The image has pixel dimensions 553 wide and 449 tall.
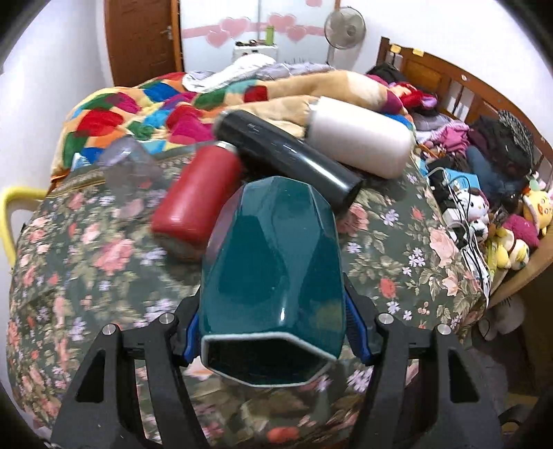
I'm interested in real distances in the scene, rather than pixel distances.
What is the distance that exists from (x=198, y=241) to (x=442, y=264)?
0.877 ft

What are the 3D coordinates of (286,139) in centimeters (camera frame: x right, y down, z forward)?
(1.0, -8.8, 21.0)

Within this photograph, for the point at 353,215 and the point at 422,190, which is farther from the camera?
the point at 422,190

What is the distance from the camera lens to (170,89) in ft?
2.240

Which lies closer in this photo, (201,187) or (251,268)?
(251,268)

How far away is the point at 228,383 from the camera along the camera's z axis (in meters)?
0.127

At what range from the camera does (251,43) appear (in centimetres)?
127.2

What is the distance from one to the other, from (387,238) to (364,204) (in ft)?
0.167

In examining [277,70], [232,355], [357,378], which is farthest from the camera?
[277,70]

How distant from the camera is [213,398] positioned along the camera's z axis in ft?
0.387

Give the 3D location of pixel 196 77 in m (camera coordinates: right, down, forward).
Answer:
(-0.354, -0.635, 0.722)

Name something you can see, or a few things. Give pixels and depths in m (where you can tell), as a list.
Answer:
- red bottle [197,197]: 0.166 m
- black flask [287,155]: 0.198 m
- white flask [359,138]: 0.227 m
- floral cloth [86,259]
- teal faceted cup [273,273]: 0.070 m
- clear glass [128,166]

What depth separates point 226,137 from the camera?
0.784ft

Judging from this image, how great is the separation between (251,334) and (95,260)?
9.40 inches

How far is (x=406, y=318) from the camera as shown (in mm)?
160

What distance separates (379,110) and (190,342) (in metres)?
0.779

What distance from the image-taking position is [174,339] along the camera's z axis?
6.7 centimetres

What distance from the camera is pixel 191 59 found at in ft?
4.492
